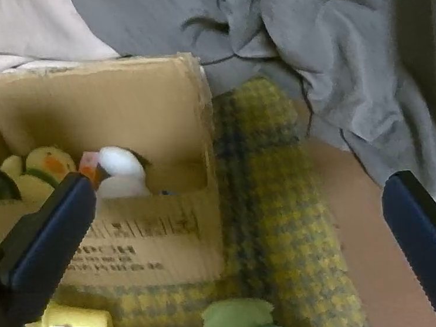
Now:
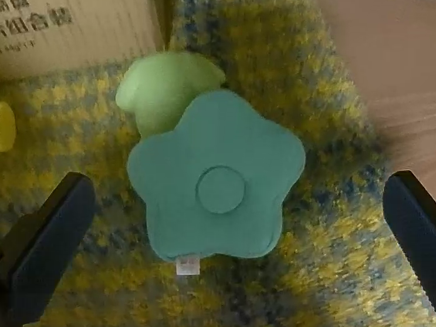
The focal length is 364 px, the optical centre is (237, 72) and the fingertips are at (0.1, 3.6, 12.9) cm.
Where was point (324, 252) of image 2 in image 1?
out of view
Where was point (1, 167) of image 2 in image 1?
out of view
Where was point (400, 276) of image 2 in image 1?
out of view
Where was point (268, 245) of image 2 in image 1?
out of view
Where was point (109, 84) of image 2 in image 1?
[184, 297]
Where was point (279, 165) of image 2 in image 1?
out of view
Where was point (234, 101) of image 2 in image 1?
out of view
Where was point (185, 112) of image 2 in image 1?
out of view
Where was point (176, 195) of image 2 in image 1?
out of view
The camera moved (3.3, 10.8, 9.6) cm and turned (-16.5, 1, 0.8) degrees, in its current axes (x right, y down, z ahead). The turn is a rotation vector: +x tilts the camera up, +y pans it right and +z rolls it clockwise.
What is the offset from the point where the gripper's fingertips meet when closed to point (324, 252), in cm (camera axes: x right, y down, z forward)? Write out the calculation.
In image 1: out of view, so can't triangulate
Depth ≈ 15.9 cm
Right of the camera ≈ 4.3 cm
Down from the camera ≈ 8.9 cm
From the fingertips = (right, down, depth) - fingertips = (4.3, 8.9, 15.9) - (0.1, 3.6, 12.9) = (4.2, 5.3, 3.0) cm
Would the fingertips close on that exact spot? no
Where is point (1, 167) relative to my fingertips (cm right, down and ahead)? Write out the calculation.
In image 1: out of view, so can't triangulate
Depth ≈ 18.8 cm
Right of the camera ≈ -14.9 cm
Down from the camera ≈ 6.0 cm
From the fingertips = (right, down, depth) - fingertips = (-14.9, 6.0, 18.8) - (0.1, 3.6, 12.9) = (-15.0, 2.4, 5.9) cm
Would the fingertips close on that exact spot? no
